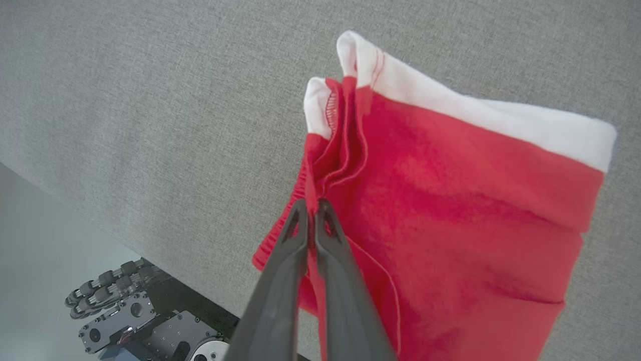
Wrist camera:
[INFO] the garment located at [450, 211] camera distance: 14.9 cm.
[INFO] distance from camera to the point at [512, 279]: 14.4 cm.
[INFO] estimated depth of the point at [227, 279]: 18.8 cm.
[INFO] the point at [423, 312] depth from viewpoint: 15.3 cm.
